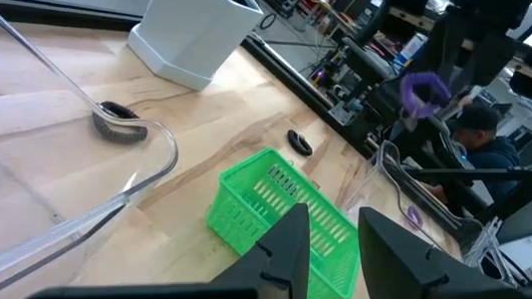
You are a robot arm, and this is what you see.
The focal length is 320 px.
> Packing a shelf left to right in the order shown in the photo, does the black spring keychain at (x=119, y=137) go in before or after the purple spring keychain at (x=421, y=110)?
before
> Which would survive longer if the image were gradually cropped from the right: the purple spring keychain at (x=421, y=110) or the black spring keychain at (x=119, y=137)?
the black spring keychain
